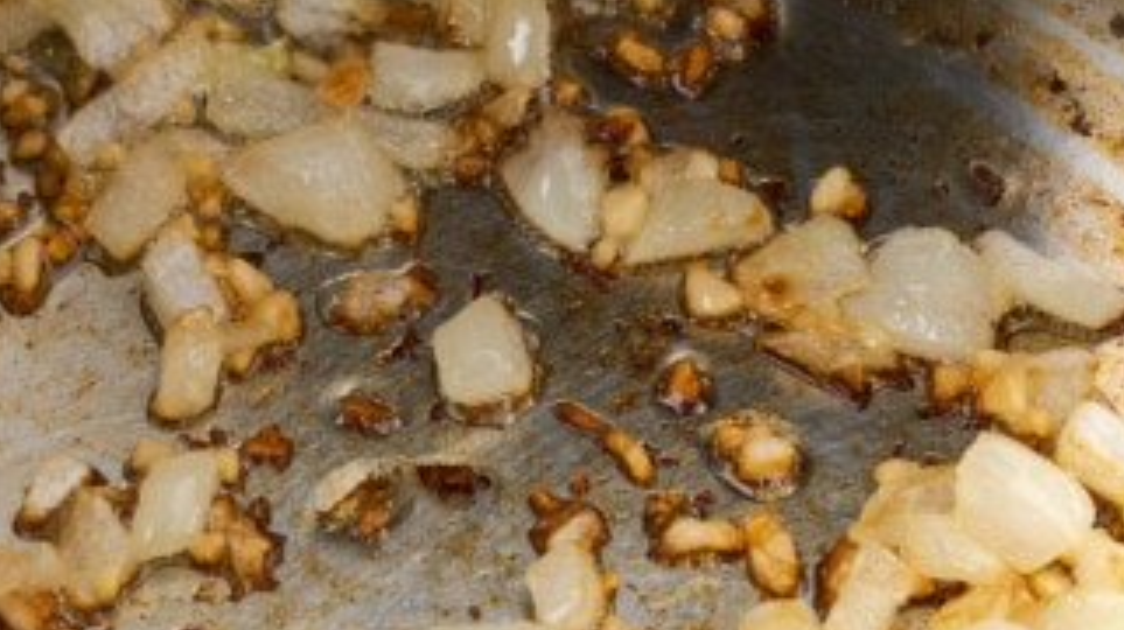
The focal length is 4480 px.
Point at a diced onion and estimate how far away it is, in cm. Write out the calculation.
Pixel: (320, 183)
Edges: (225, 166), (404, 194)
Size in pixels = √((404 - 225)² + (194 - 166)²) = 181 px
True size ≈ 1.7 cm
Distance = focal length × true size / size in pixels = 4480 × 1.7 / 181 = 42.1 cm
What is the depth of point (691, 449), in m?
0.408
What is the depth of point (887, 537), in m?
0.397
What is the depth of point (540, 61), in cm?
43.1
